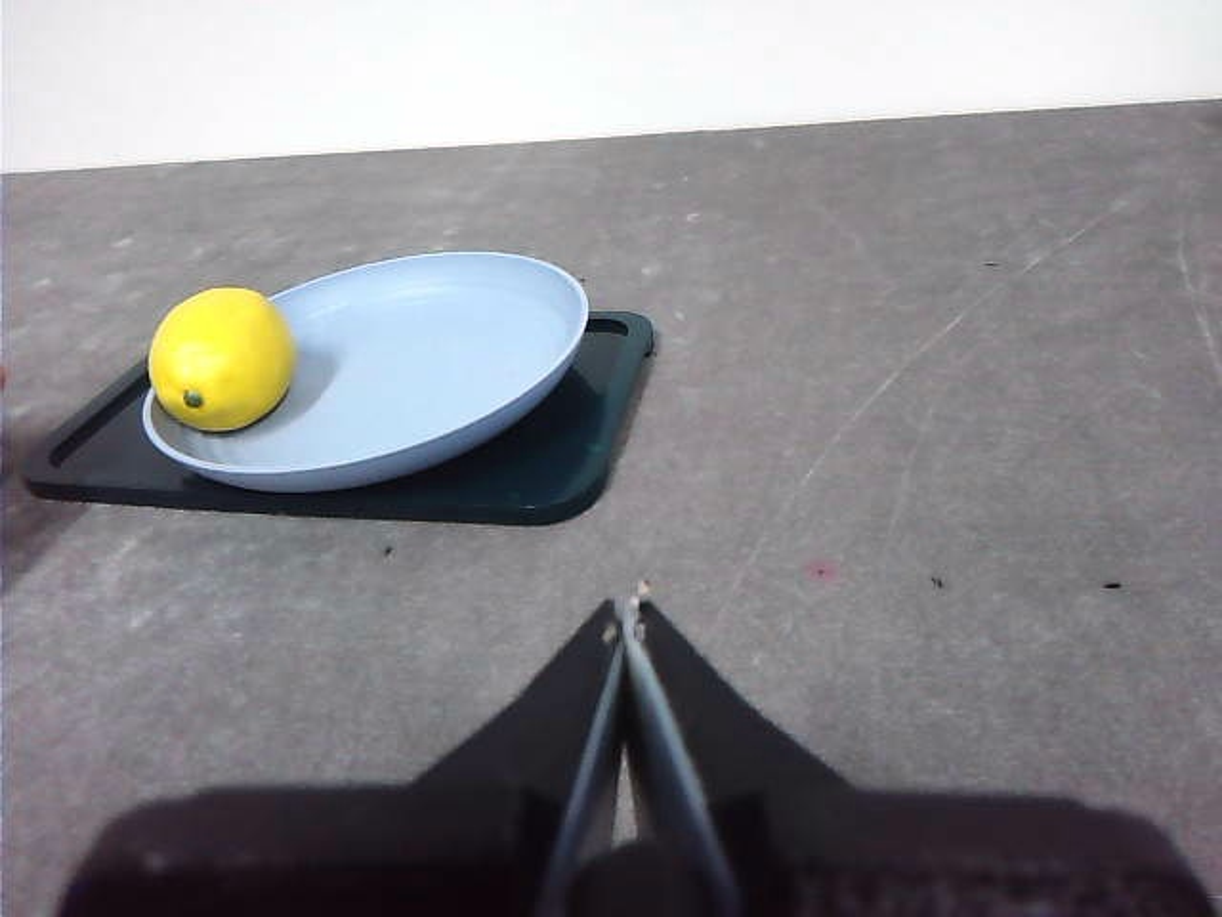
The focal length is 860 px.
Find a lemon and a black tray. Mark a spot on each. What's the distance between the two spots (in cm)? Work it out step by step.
Lemon: at (222, 354), depth ~ 36.1 cm
Black tray: at (545, 469), depth ~ 34.6 cm
Gap across the image ~ 14.4 cm
Depth gap = 36.1 - 34.6 = 1.5 cm
Straight-line distance = sqrt(gap across the image**2 + depth gap**2) = sqrt(14.4**2 + 1.5**2) = 14.5 cm
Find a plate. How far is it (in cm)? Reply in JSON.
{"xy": [426, 352], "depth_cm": 42.7}
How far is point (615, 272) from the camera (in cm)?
51.1
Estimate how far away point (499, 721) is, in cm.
9.2
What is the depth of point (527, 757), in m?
0.084
